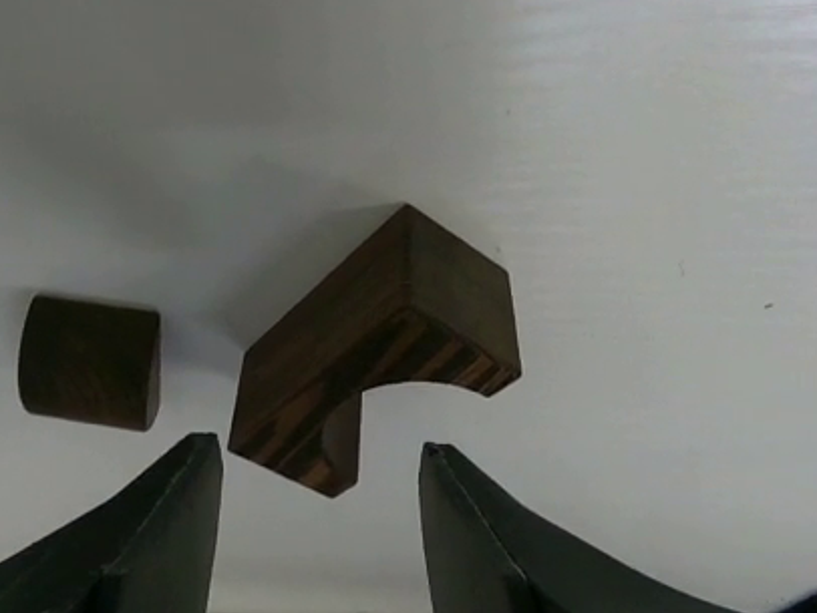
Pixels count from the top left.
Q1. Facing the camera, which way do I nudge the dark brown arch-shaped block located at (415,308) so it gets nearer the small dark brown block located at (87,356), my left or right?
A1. right

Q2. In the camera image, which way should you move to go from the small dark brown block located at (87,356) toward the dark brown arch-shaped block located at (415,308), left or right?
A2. right

